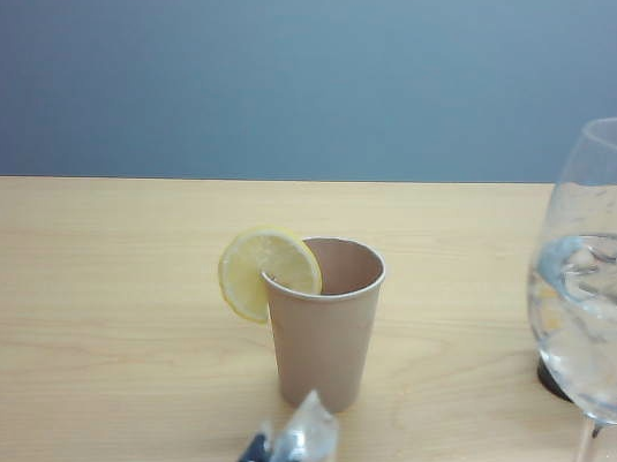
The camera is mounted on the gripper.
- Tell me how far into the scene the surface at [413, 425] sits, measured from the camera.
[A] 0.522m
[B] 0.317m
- B
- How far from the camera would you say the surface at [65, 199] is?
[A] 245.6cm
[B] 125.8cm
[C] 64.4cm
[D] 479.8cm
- C
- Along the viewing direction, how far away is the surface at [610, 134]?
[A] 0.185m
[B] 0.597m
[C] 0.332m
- A
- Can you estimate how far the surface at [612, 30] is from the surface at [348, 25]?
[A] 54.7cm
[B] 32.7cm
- B
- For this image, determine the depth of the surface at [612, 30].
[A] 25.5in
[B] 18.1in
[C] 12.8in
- A
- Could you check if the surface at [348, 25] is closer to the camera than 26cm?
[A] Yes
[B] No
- B
